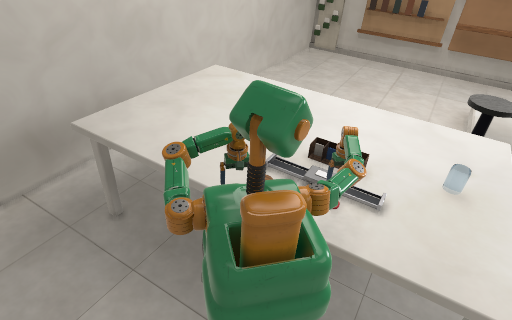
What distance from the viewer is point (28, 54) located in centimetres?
209.1

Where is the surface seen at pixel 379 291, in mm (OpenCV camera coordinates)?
(715, 761, 1874)

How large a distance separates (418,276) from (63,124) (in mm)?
2515

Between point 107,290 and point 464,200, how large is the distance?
1.866 m

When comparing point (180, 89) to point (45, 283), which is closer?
point (45, 283)

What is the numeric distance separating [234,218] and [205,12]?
10.369ft

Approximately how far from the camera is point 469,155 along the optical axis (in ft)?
5.885

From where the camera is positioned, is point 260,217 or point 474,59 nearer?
point 260,217

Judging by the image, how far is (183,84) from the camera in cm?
239.5

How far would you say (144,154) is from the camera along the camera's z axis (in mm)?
1618

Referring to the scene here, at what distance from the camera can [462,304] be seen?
1.033m

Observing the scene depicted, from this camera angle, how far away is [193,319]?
5.494ft

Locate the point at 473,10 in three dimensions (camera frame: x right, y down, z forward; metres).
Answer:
(3.070, -2.110, 4.570)

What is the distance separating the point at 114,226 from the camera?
2165mm

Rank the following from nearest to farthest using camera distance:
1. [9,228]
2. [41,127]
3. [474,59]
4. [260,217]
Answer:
[260,217]
[9,228]
[41,127]
[474,59]

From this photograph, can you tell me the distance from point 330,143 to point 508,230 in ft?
2.700

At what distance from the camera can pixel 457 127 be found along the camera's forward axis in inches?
145.17

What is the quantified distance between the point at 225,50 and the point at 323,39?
2687 millimetres

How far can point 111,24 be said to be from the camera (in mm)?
2516

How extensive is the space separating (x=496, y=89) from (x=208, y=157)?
5.064 metres

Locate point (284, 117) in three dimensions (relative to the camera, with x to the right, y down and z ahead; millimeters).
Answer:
(57, -85, 647)

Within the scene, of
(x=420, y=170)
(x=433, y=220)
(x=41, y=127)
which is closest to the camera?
(x=433, y=220)

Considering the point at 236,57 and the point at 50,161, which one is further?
the point at 236,57
